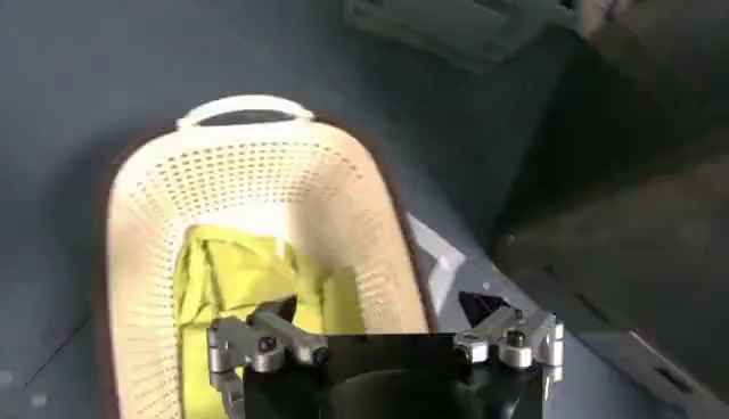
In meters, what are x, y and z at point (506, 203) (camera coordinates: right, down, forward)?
(0.293, -0.023, 0.782)

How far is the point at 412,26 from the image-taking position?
0.807 m

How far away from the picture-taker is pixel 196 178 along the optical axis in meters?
0.490

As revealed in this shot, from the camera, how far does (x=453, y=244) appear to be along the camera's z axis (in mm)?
709

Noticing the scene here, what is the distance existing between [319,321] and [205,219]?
23.1 cm

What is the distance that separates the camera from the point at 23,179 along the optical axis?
0.512 metres

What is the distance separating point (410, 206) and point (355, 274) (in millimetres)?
194

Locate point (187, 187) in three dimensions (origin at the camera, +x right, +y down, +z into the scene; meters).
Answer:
(-0.234, -0.036, 0.491)

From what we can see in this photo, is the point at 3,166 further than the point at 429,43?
No

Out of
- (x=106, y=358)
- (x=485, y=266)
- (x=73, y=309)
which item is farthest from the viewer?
(x=485, y=266)

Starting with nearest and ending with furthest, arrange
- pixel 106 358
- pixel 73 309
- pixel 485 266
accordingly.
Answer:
1. pixel 106 358
2. pixel 73 309
3. pixel 485 266

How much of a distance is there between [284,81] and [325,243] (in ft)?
1.061

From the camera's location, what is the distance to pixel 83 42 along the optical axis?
0.604 meters

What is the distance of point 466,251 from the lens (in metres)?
0.713

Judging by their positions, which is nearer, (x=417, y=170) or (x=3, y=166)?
(x=3, y=166)

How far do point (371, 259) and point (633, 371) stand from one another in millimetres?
544

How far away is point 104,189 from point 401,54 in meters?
0.654

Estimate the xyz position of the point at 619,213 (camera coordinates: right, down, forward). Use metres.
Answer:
(0.325, -0.001, 0.478)

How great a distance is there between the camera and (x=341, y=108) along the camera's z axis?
28.60 inches

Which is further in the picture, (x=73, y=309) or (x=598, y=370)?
(x=598, y=370)

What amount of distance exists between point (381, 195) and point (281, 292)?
0.732 ft

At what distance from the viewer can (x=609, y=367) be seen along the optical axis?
0.726m

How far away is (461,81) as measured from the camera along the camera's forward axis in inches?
33.76
